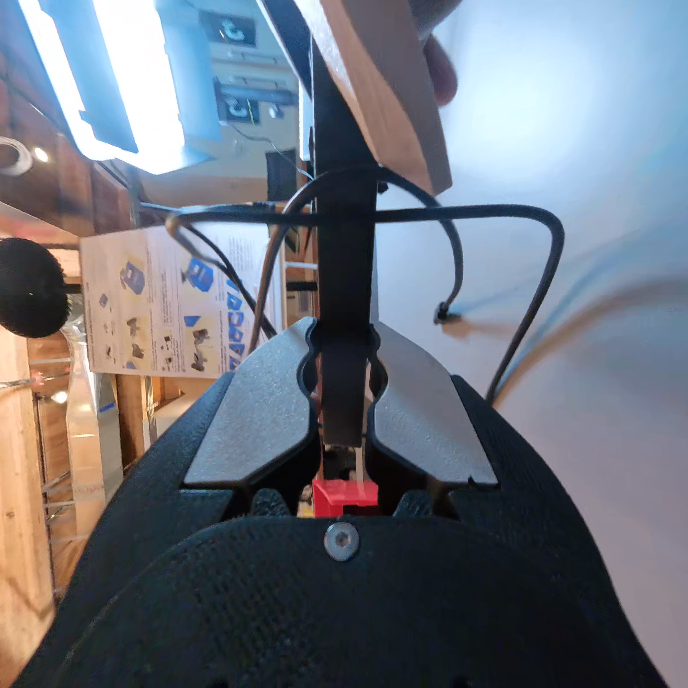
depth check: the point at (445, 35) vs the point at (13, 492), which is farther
the point at (13, 492)
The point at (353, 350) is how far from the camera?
12.4 centimeters
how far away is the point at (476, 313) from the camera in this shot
21.1 centimeters
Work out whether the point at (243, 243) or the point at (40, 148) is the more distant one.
the point at (40, 148)
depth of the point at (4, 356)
235.8 centimeters
